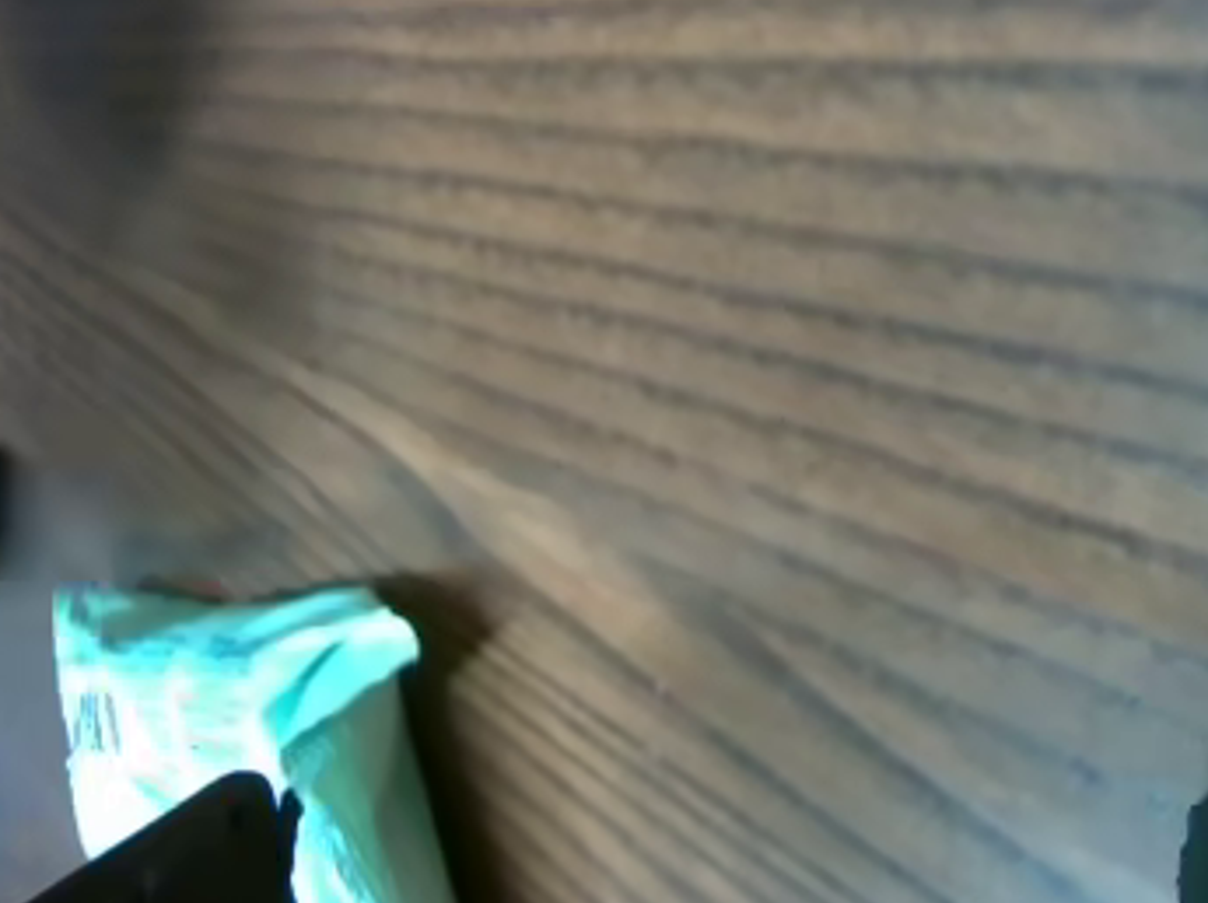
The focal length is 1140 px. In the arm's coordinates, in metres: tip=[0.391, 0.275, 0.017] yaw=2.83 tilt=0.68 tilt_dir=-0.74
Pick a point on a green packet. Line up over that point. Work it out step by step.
Green packet: pixel (208, 691)
Where the gripper would land: (922, 732)
Gap right in the picture ≈ -0.093 m
Gap up in the picture ≈ -0.011 m (measured parallel to the ground, though from here the point appears above the landing spot)
Picture right, in the arm's axes = (cos(yaw), sin(yaw)) = (cos(2.83), sin(2.83)) = (-0.952, 0.307)
Picture up, in the arm's axes = (-sin(yaw), cos(yaw)) = (-0.307, -0.952)
Move = gap right * picture right + gap up * picture up = -0.093 * (-0.952, 0.307) + (-0.011) * (-0.307, -0.952) = (0.092, -0.018) m
Goal = tip + move = (0.391, 0.275) + (0.092, -0.018) = (0.483, 0.257) m
Distance to move = sqrt(0.092^2 + (-0.018)^2) = 0.094 m
Lined up before the move (within 0.02 m)? 0.094 >= 0.02, so no
